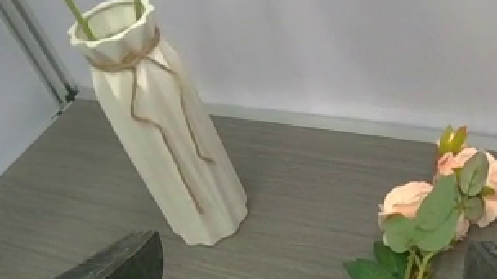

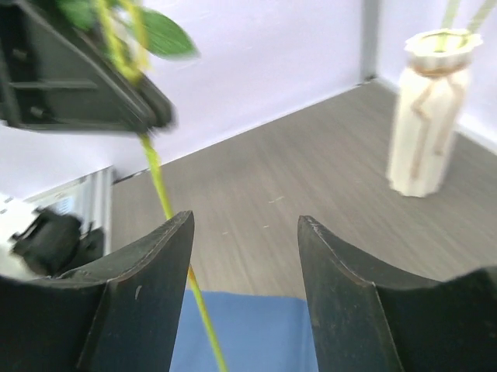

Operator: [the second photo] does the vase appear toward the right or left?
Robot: right
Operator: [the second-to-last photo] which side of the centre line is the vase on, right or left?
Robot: left
